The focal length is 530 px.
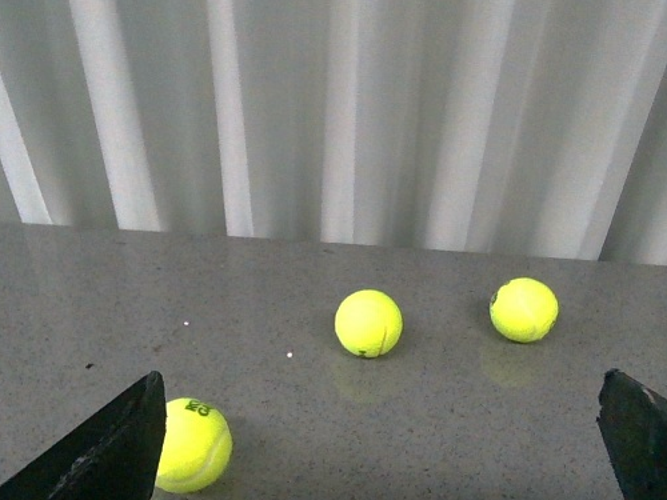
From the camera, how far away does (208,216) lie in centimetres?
76.1

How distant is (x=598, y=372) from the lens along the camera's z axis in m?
0.54

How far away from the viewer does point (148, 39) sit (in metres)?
0.64

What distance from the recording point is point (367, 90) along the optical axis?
0.65m

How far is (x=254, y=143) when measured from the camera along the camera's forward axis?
685 mm

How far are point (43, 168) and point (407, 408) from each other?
58.1 cm

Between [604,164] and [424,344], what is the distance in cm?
34.0

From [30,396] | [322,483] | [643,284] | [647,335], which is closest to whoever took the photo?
[322,483]

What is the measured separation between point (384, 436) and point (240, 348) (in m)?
0.18

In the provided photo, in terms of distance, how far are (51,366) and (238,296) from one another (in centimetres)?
20.7

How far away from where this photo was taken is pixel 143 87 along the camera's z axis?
0.67 m

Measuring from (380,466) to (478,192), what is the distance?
0.41 meters

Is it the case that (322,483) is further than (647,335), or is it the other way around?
(647,335)

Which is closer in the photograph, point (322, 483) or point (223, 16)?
point (322, 483)

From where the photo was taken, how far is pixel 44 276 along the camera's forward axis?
24.96 inches

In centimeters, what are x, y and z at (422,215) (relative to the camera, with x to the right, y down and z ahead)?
(12.2, -4.7, 73.7)

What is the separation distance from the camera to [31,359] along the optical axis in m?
0.50

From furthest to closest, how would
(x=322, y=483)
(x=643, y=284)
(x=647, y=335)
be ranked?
(x=643, y=284) → (x=647, y=335) → (x=322, y=483)

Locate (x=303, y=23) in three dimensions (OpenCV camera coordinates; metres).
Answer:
(-0.035, -0.261, 0.630)

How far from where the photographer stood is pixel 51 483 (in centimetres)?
6.8

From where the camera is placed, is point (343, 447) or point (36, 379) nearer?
point (343, 447)

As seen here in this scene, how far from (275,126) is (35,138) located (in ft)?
1.04

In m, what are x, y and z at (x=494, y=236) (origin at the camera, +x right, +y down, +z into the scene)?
(0.224, -0.018, 0.746)
